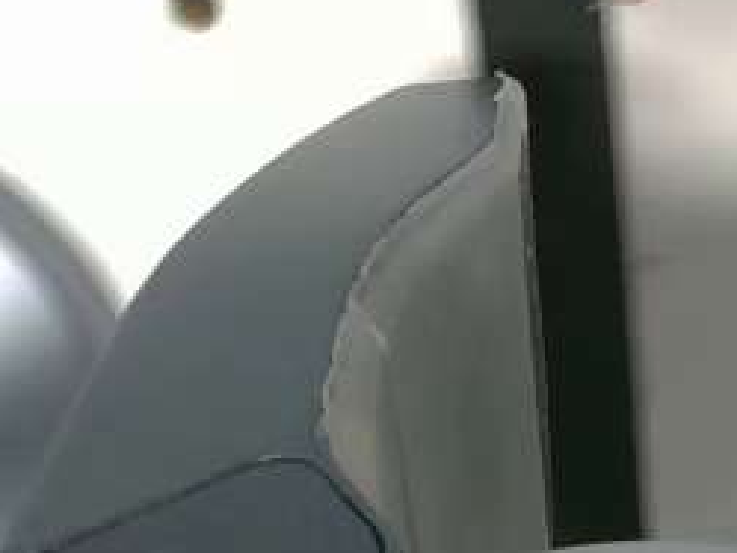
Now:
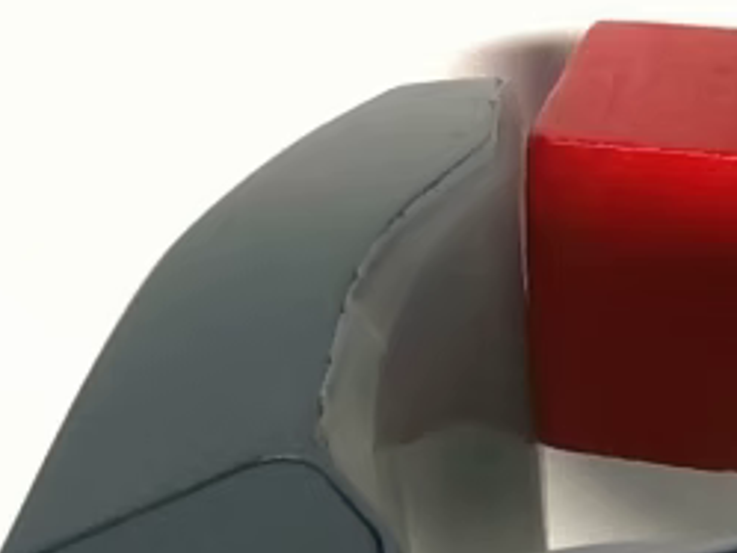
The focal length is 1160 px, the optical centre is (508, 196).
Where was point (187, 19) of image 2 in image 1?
out of view
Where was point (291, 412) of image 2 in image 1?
on the gripper
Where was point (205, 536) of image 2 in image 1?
on the gripper
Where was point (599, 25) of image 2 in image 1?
out of view
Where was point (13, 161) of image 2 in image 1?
out of view
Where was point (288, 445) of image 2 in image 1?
on the gripper
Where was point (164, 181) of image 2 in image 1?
out of view
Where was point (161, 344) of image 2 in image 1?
on the gripper
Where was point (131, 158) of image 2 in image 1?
out of view
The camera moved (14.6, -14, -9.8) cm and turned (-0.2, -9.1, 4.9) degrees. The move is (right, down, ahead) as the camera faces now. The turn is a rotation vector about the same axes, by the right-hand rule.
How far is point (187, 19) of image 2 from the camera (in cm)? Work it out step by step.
In image 1: out of view, so can't triangulate
Depth by eye: about 16.7 cm
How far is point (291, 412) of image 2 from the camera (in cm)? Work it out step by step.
In image 1: it moves with the camera, so can't triangulate
Depth by eye: about 8.0 cm
